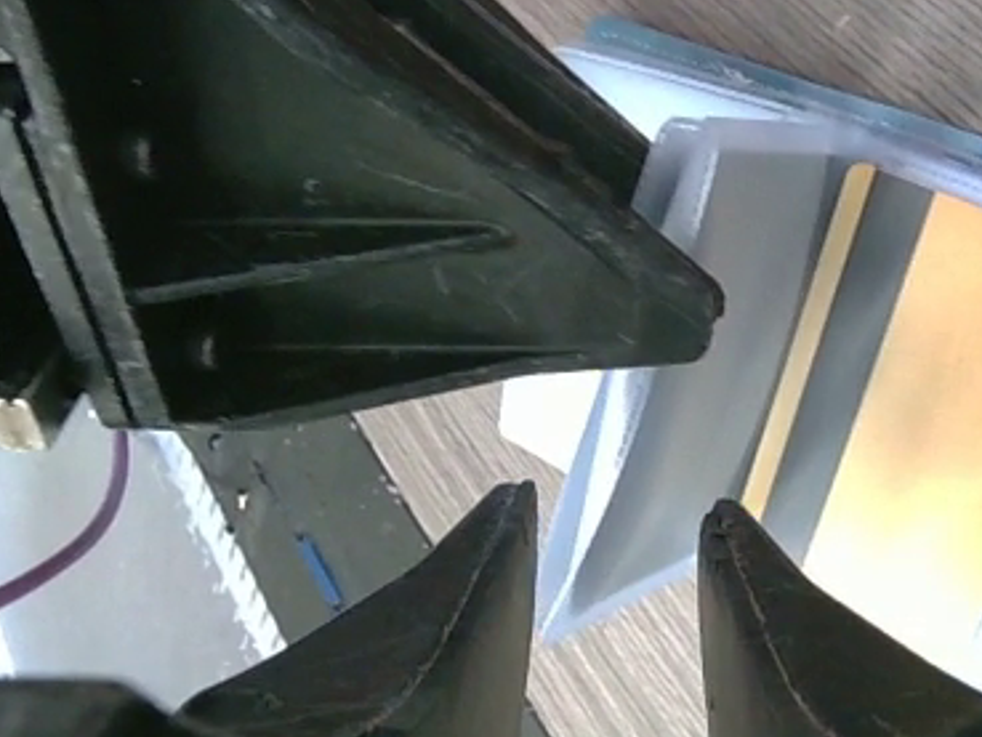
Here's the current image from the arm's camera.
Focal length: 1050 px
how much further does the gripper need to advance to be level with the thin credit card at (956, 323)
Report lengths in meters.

0.038 meters

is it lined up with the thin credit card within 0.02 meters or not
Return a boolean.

false

